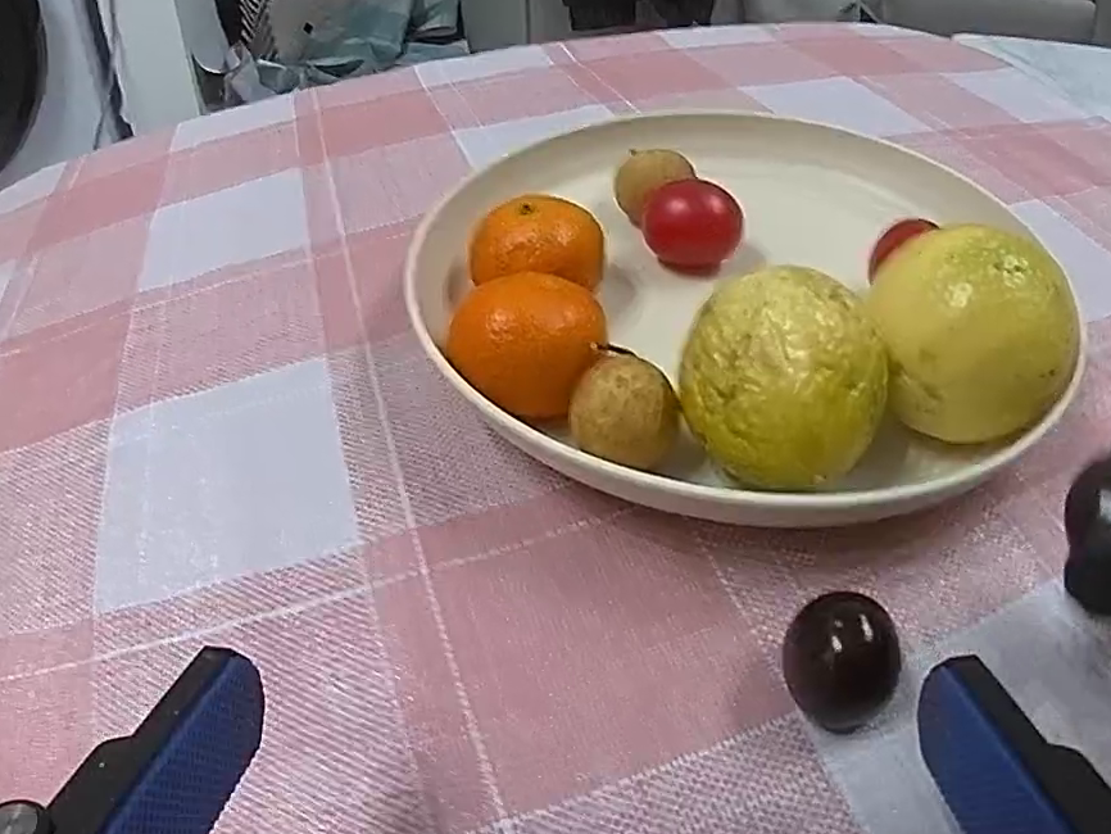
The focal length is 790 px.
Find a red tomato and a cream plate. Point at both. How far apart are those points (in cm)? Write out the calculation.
Red tomato: pixel (692, 222), depth ≈ 22.8 cm
Cream plate: pixel (820, 193), depth ≈ 27.5 cm
Difference across the image ≈ 6.0 cm
Depth difference = 27.5 - 22.8 = 4.7 cm
Distance = √(difference across the image² + depth difference²) = √(6.0² + 4.7²) = 7.6 cm
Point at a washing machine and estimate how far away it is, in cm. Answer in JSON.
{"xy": [8, 66], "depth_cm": 86.2}
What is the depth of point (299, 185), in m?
0.308
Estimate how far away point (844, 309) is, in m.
0.153
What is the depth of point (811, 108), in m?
0.361
